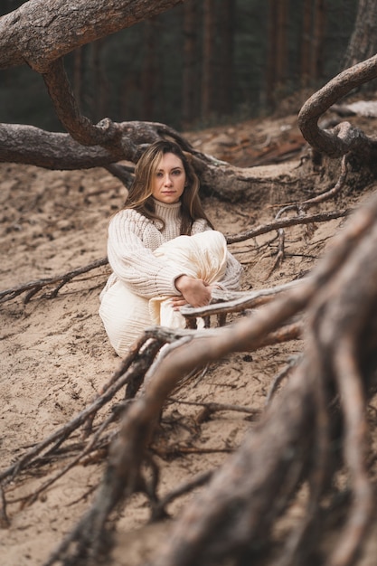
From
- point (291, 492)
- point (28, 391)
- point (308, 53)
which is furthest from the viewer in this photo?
point (308, 53)

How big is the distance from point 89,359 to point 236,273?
0.95 m

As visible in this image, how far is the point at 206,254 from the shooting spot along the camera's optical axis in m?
3.14

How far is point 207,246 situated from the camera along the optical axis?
10.3ft

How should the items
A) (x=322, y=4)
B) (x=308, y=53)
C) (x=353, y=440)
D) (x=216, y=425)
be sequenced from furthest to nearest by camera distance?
1. (x=308, y=53)
2. (x=322, y=4)
3. (x=216, y=425)
4. (x=353, y=440)

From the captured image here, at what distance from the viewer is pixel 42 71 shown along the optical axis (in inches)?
126

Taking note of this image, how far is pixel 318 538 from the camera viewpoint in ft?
4.17

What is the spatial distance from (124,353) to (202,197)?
74.4 inches

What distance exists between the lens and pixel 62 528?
77.2 inches

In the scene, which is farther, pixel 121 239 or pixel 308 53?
pixel 308 53

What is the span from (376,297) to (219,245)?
198cm

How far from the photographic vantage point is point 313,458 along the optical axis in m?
1.34

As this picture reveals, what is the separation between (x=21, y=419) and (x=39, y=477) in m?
0.57

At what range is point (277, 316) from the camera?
1.33 metres

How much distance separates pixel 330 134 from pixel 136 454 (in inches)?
115

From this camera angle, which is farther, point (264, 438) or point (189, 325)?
point (189, 325)

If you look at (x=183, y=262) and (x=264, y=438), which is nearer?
(x=264, y=438)

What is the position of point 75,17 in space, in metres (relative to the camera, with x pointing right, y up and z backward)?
(-0.57, 1.33, -3.00)

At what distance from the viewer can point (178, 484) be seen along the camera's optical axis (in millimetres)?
2072

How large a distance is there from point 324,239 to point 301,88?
195 inches

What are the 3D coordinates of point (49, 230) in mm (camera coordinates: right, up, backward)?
(-1294, 492, -5543)

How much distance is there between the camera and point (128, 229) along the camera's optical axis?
337cm

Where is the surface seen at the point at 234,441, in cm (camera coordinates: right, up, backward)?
(17, -60, -224)
